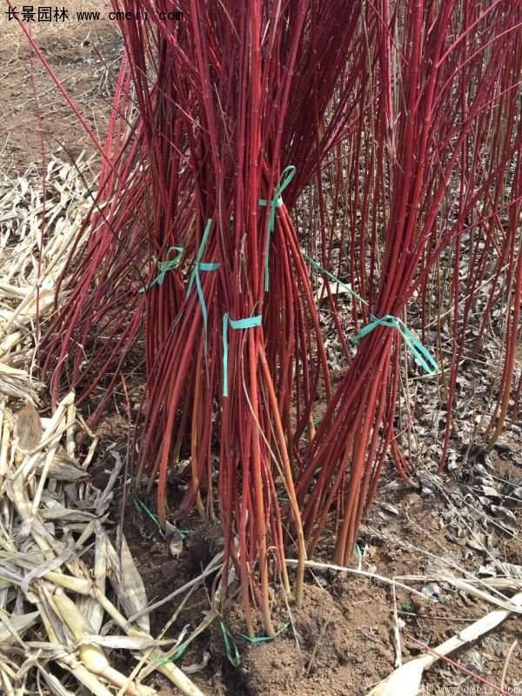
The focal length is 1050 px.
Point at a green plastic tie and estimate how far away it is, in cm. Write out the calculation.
Location: (388, 322)
Opposite edges: (303, 254), (438, 371)
Span in pixels = √((438 − 303)² + (371 − 254)²) = 179 px
Actual span ≈ 31.0 cm
Depth = focal length × actual span ÷ span in pixels = 1050 × 31.0 ÷ 179 = 181.8 cm
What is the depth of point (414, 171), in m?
1.625
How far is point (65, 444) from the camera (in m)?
2.277
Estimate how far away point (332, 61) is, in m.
1.786
